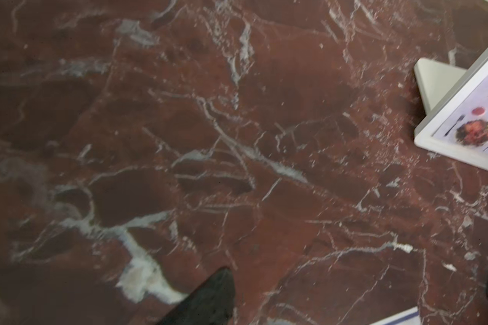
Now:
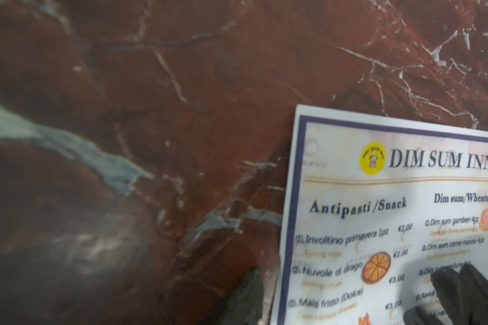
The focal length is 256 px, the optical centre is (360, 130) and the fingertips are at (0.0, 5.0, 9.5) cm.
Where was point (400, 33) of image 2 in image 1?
[335, 203]
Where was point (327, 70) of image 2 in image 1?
[300, 234]
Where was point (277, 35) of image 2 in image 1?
[274, 225]
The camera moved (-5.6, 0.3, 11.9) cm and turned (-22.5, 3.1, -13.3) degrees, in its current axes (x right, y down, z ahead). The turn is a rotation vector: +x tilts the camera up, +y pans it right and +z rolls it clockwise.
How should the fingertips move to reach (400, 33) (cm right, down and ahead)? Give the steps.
Same point in image 1: (335, 203)
Lens distortion: small
Corrected for the turn = (335, 203) rotated by (22.5, -3.1, 13.3) degrees = (318, 92)
Shift in x = 318 - 400 = -82 px
Pixels from centre = 318 - 360 = -42 px
Depth = (focal length · move right - pixels from centre · move ahead) / shift = (256 · (-5.6) - (-42) · 11.9) / (-82) = (-1433.6 - (-499.8)) / (-82) = -933.8 / (-82) = 11.4 cm
Right of the camera ≈ 1.8 cm
Down from the camera ≈ -4.0 cm
Offset = (right, down, depth) - fingertips = (1.8, -4.0, 11.4) - (0.0, 5.0, 9.5) = (1.8, -9.0, 1.9) cm
Would closing now pinch that exact spot? no
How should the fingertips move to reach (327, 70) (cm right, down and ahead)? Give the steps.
Same point in image 1: (300, 234)
Lens distortion: small
Corrected for the turn = (300, 234) rotated by (22.5, -3.1, 13.3) degrees = (280, 113)
Shift in x = 280 - 327 = -47 px
Pixels from centre = 280 - 360 = -80 px
Depth = (focal length · move right - pixels from centre · move ahead) / shift = (256 · (-5.6) - (-80) · 11.9) / (-47) = (-1433.6 - (-952)) / (-47) = -481.6 / (-47) = 10.2 cm
Right of the camera ≈ -1.3 cm
Down from the camera ≈ -2.2 cm
Offset = (right, down, depth) - fingertips = (-1.3, -2.2, 10.2) - (0.0, 5.0, 9.5) = (-1.3, -7.2, 0.7) cm
Would closing now pinch that exact spot? no
